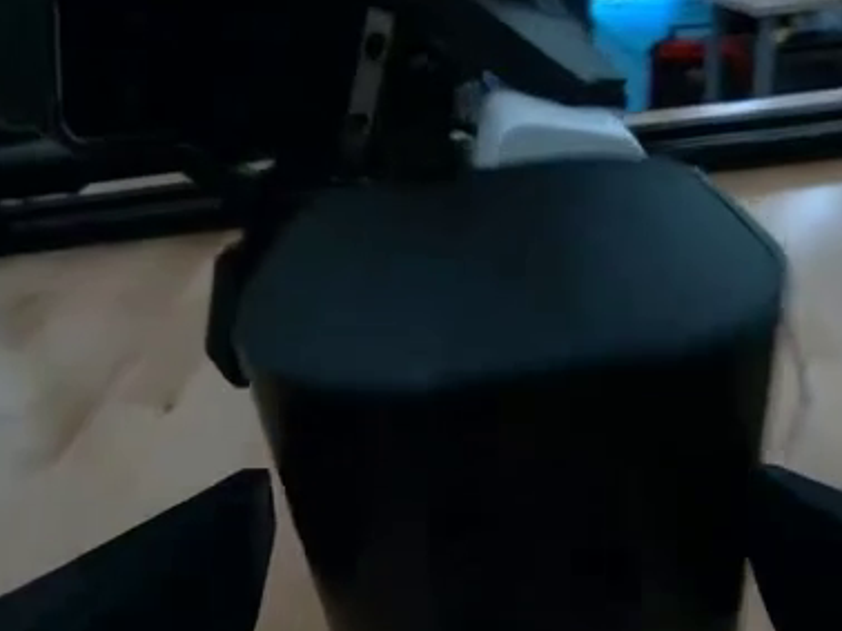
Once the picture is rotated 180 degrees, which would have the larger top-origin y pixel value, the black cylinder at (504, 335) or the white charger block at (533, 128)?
The white charger block.

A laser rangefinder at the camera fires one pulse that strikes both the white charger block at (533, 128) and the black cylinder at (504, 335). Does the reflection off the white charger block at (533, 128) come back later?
Yes.

